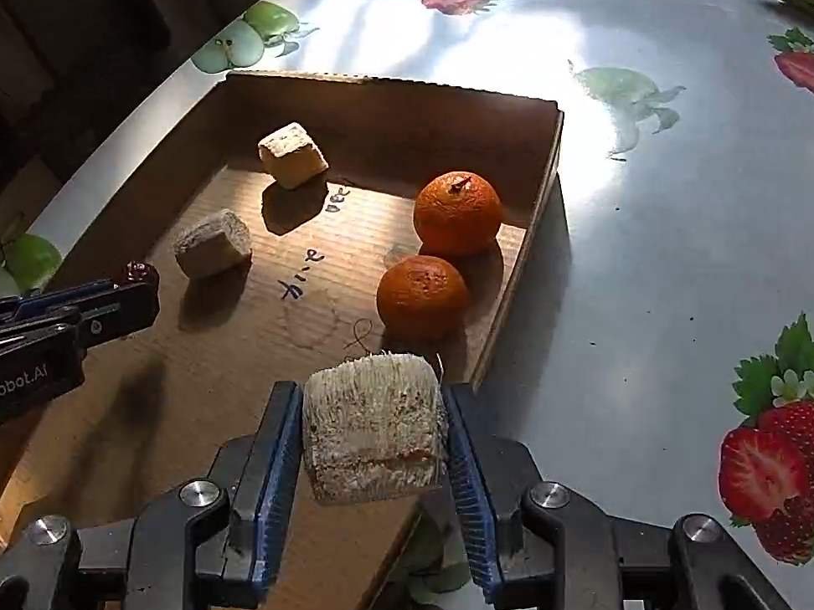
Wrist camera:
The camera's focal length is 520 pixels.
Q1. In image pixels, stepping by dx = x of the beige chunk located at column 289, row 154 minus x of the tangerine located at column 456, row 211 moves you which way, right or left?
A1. Left.

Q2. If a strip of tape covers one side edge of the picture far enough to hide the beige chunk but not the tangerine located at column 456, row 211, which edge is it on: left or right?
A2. Left.

